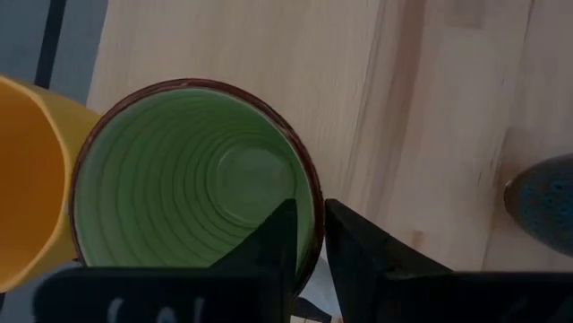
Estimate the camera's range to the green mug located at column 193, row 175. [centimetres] 15.3 centimetres
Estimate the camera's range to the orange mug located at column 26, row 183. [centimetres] 15.3 centimetres
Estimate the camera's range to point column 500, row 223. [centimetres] 32.6 centimetres
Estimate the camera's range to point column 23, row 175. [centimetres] 15.3 centimetres
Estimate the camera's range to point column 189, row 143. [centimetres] 13.7 centimetres
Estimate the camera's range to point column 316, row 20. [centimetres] 19.9 centimetres
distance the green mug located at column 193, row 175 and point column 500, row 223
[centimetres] 34.4 centimetres
